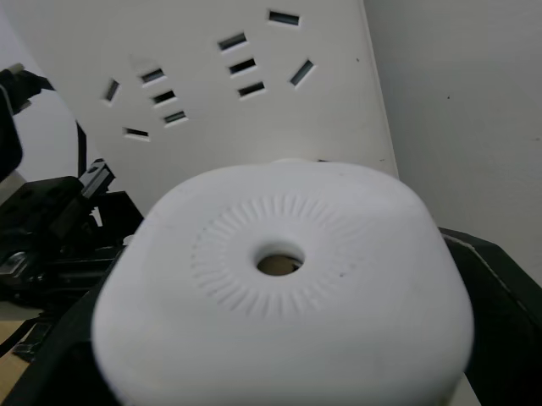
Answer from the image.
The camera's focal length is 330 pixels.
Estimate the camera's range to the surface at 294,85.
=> 82 millimeters
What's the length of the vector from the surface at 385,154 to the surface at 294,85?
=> 31 millimeters
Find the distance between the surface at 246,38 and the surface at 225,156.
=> 31 millimeters
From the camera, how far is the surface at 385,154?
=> 91 millimeters
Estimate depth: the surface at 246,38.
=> 77 millimeters
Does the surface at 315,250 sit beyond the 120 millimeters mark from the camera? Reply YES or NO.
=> NO
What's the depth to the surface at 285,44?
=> 77 millimeters
